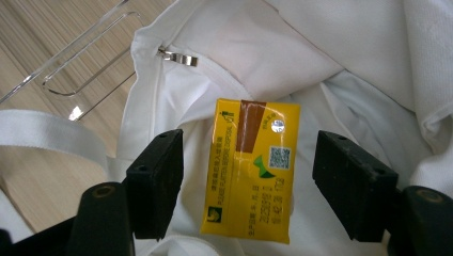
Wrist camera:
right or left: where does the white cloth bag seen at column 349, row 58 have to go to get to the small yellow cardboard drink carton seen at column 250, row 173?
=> left
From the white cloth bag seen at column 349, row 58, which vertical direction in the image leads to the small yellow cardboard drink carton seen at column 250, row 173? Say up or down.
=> down
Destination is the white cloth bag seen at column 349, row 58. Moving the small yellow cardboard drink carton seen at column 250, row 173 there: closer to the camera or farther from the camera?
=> farther
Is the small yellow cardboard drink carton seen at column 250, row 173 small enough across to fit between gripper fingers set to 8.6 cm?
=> Yes.
